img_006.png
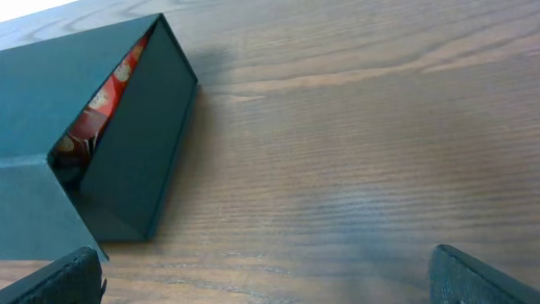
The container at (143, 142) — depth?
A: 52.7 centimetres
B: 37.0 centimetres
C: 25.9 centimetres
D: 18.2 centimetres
C: 25.9 centimetres
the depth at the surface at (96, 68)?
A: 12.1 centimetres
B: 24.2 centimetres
B: 24.2 centimetres
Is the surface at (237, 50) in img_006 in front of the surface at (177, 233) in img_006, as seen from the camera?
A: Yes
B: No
B: No
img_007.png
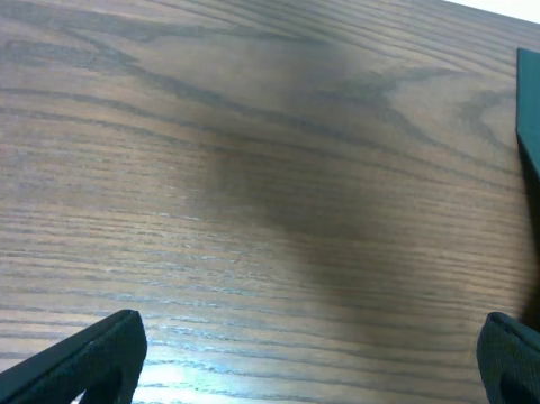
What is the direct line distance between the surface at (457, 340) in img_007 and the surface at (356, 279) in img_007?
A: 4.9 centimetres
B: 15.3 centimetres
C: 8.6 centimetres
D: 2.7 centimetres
C: 8.6 centimetres
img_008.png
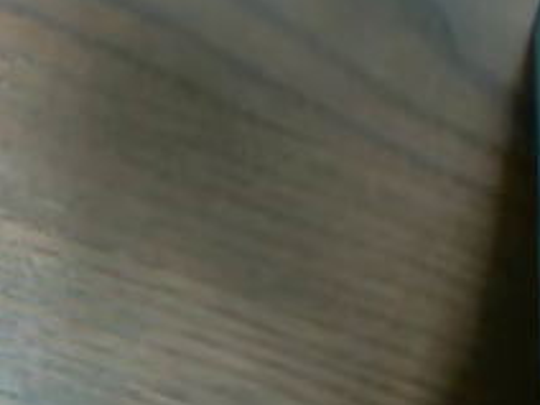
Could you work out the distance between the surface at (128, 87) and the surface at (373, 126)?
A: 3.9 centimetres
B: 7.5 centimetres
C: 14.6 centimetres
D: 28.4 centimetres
B: 7.5 centimetres
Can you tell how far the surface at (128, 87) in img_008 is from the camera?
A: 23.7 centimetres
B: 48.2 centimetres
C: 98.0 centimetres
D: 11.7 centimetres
A: 23.7 centimetres
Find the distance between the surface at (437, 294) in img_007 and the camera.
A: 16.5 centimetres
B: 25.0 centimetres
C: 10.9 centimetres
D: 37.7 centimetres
B: 25.0 centimetres
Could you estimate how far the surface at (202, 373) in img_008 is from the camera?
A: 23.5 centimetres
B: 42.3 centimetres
A: 23.5 centimetres
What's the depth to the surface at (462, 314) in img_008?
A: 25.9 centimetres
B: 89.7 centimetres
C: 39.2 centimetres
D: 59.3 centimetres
A: 25.9 centimetres
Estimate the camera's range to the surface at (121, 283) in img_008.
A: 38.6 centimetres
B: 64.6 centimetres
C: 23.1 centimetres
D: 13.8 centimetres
C: 23.1 centimetres
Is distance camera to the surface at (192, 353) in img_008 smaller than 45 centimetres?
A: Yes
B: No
A: Yes
